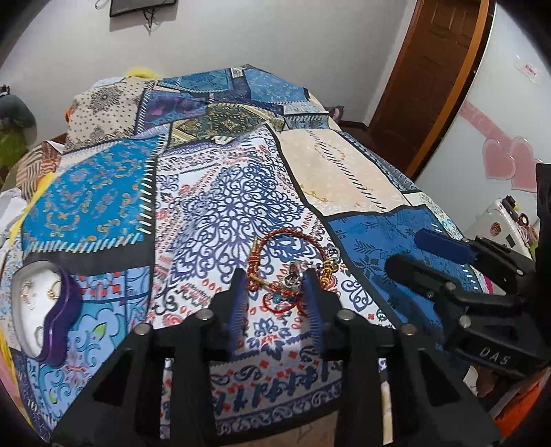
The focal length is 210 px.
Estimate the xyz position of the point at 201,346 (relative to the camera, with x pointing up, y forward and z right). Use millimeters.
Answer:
(-43, 61, -26)

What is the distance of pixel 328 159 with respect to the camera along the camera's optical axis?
0.308m

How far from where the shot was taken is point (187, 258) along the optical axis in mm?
137

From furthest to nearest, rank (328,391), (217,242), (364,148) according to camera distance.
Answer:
(364,148), (217,242), (328,391)

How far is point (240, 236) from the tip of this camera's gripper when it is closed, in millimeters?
43

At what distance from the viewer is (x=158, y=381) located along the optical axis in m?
0.051

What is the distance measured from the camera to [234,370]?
0.096 meters

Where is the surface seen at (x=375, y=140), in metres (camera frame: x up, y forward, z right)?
(0.836, 1.880, 1.017)

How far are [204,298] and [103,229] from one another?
15.8 centimetres

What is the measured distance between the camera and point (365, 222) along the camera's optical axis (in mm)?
191

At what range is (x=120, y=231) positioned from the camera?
18.0cm

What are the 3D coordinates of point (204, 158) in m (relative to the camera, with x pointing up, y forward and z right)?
(0.082, 0.255, -0.093)

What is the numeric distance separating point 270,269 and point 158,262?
104 mm

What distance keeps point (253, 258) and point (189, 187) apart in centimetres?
13.4

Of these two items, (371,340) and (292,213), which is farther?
(292,213)

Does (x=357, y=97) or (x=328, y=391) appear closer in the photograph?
(x=328, y=391)

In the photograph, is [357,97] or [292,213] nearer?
[292,213]

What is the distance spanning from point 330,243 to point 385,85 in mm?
2205

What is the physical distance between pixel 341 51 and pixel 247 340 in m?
1.898

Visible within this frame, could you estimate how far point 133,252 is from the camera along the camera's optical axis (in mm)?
170

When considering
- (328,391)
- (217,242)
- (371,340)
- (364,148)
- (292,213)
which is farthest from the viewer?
(364,148)

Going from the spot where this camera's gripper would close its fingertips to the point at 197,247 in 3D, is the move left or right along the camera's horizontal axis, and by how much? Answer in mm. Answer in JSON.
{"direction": "left", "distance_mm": 56}

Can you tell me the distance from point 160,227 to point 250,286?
125 mm

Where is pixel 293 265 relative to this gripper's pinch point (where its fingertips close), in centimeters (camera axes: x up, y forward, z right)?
(0.4, 1.9, 1.2)

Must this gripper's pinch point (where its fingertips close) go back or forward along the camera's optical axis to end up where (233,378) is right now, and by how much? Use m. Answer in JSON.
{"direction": "back", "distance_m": 0.038}

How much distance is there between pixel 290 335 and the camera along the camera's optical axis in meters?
0.115

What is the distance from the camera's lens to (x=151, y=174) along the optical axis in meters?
0.224
